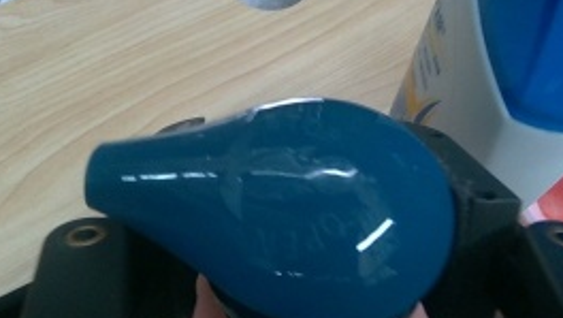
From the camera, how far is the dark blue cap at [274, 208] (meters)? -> 0.067
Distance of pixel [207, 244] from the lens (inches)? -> 2.7
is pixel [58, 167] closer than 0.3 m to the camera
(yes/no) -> Yes.
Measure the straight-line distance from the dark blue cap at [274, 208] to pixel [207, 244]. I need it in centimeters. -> 1.2
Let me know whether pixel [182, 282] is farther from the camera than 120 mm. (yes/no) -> No.
